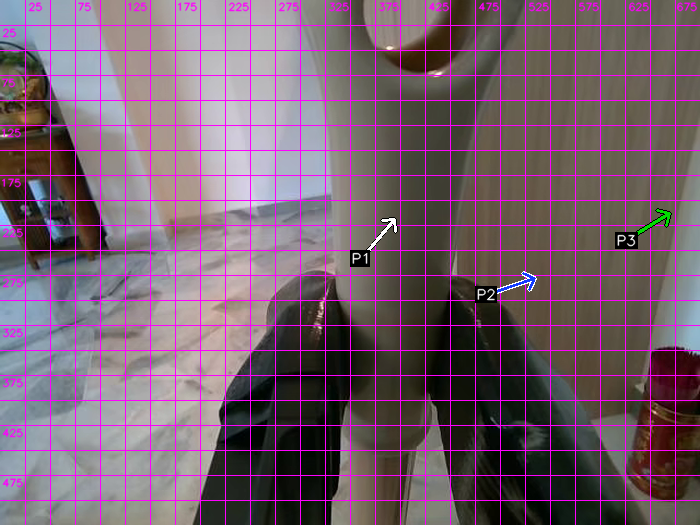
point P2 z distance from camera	85 centimeters
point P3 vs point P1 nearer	Point P1
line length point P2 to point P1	86 centimeters
